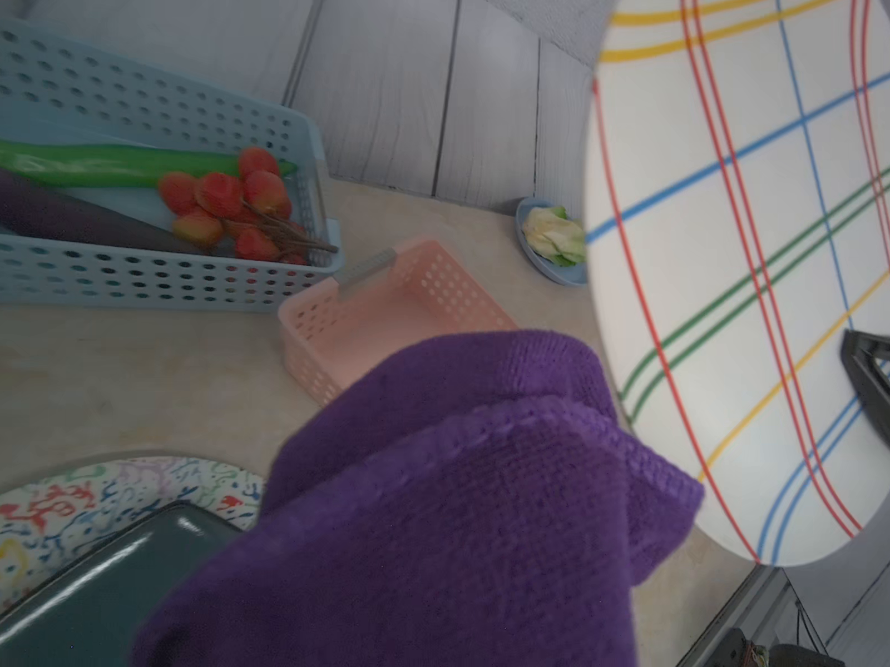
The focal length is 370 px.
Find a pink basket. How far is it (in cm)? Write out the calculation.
Position in the image: (335, 337)
Opposite edges: (285, 355), (474, 279)
Size in pixels = sqrt((474 - 285)^2 + (355 - 279)^2) = 204 px
Physical size: about 21.5 cm
Distance = focal length * physical size / size in pixels = 370 * 21.5 / 204 = 39.0 cm
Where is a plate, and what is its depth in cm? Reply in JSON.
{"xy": [761, 163], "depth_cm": 14.3}
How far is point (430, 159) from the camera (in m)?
0.610
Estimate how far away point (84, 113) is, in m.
0.340
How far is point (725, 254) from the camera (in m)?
0.136
